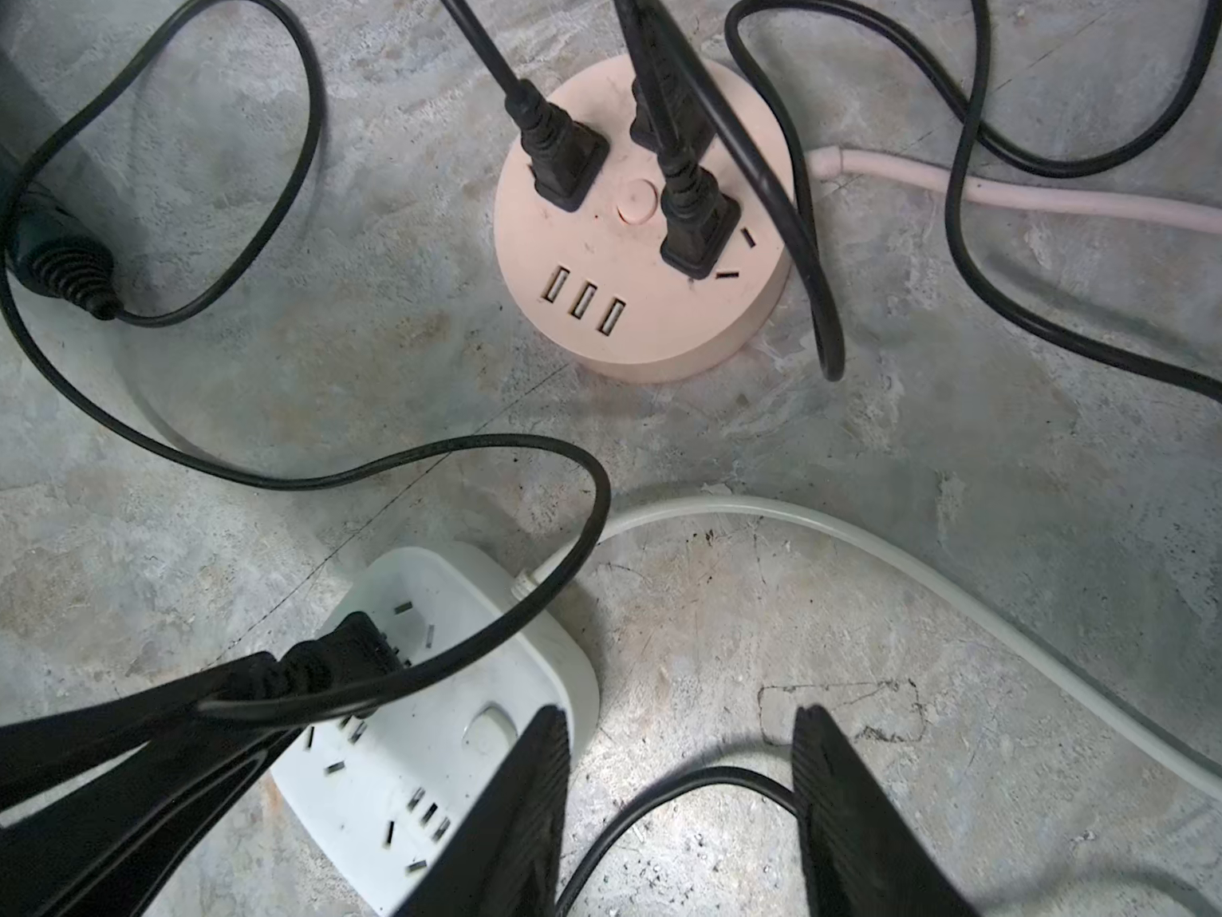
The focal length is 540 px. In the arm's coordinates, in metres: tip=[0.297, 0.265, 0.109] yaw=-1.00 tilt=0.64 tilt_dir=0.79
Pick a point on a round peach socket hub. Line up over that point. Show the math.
Round peach socket hub: at (649, 323)
Where the gripper would land: (718, 630)
Gap right in the picture ≈ -0.020 m
Gap up in the picture ≈ 0.097 m
Picture right, in the arm's axes = (cos(yaw), sin(yaw)) = (cos(-1.00), sin(-1.00)) = (0.540, -0.841)
Picture up, in the arm's axes = (-sin(yaw), cos(yaw)) = (0.841, 0.540)
Move = gap right * picture right + gap up * picture up = -0.020 * (0.540, -0.841) + 0.097 * (0.841, 0.540) = (0.071, 0.069) m
Target = tip + move = (0.297, 0.265) + (0.071, 0.069) = (0.368, 0.334) m
Length of the move = sqrt(0.071^2 + 0.069^2) = 0.099 m
Lined up before the move (within 0.02 m)? 0.099 >= 0.02, so no
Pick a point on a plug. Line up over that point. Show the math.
Plug: at (564, 147)
Where the gripper would land: (718, 630)
Gap right in the picture ≈ -0.043 m
Gap up in the picture ≈ 0.145 m
Picture right, in the arm's axes = (cos(yaw), sin(yaw)) = (cos(-1.00), sin(-1.00)) = (0.540, -0.841)
Picture up, in the arm's axes = (-sin(yaw), cos(yaw)) = (0.841, 0.540)
Move = gap right * picture right + gap up * picture up = -0.043 * (0.540, -0.841) + 0.145 * (0.841, 0.540) = (0.099, 0.114) m
Target = tip + move = (0.297, 0.265) + (0.099, 0.114) = (0.396, 0.379) m
Length of the move = sqrt(0.099^2 + 0.114^2) = 0.151 m
Lined up before the move (within 0.02 m)? 0.151 >= 0.02, so no
